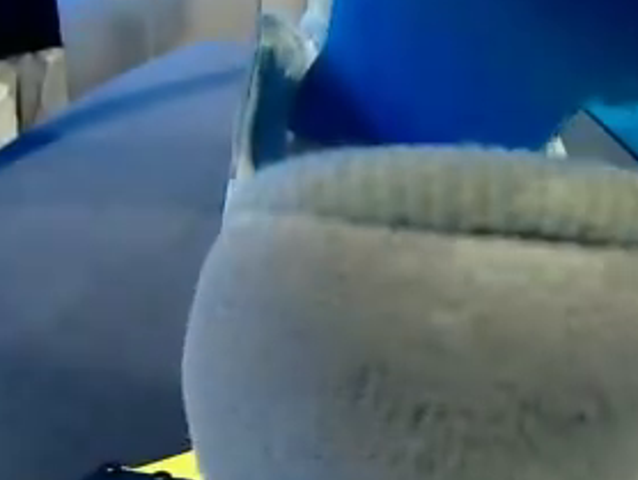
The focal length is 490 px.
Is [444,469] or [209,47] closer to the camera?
[444,469]

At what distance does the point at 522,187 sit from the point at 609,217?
10 millimetres

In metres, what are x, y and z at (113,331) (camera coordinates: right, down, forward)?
(-0.092, 0.038, 0.198)

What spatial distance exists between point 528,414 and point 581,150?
40.6cm

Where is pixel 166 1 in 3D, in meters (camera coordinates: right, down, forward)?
(-0.686, -0.999, 1.810)

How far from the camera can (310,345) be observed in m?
0.05

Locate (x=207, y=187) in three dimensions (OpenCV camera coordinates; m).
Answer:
(-0.075, -0.035, 0.316)

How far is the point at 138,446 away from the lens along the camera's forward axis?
0.484 ft

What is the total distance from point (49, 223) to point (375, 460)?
306 millimetres

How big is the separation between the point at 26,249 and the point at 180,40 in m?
1.90

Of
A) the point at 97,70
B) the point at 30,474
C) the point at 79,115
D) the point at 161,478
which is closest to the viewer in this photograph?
the point at 161,478

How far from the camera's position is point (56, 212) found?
30.0 cm

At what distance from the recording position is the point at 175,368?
18.0cm

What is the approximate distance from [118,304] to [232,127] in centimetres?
24.5

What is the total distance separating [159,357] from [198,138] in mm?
255

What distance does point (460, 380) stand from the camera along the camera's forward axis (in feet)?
0.15

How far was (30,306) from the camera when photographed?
21.4 centimetres

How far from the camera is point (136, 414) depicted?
0.16 metres

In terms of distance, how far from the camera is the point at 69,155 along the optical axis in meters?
0.40

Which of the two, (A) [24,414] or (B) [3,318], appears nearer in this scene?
(A) [24,414]

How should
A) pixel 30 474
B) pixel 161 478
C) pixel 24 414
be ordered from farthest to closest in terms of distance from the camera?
pixel 24 414 > pixel 30 474 > pixel 161 478

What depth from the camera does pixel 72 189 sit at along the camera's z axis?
0.33 meters

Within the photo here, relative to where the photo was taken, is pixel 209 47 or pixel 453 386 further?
pixel 209 47
